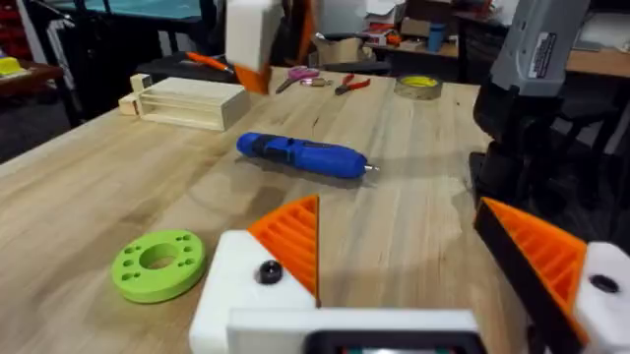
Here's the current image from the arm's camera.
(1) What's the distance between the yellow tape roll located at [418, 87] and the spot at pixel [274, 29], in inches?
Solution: about 22.1in
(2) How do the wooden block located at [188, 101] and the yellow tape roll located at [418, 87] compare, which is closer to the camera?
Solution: the wooden block
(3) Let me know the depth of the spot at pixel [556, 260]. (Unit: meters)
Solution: about 0.157m
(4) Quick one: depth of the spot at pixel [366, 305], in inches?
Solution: about 13.3in
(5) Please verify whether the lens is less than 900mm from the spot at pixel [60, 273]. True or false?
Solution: true
